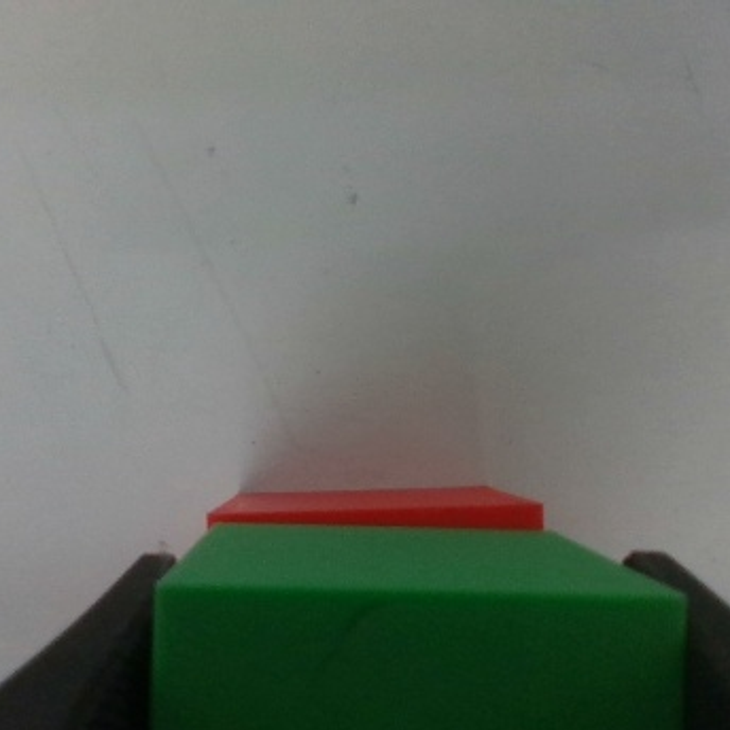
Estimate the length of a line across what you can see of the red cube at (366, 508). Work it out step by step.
True span: about 5.9 cm
Opposite edges: (217, 508), (544, 508)
Span in the image = 544 - 217 = 327 px
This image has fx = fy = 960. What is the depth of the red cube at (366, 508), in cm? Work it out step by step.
Depth = focal length * true span / span in the image = 960 * 5.9 / 327 = 17.3 cm
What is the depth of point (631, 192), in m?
0.18
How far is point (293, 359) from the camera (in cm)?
17.6
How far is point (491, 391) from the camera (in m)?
0.18
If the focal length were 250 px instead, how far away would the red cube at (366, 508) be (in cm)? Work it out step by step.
Depth = focal length * true span / span in the image = 250 * 5.9 / 327 = 4.5 cm
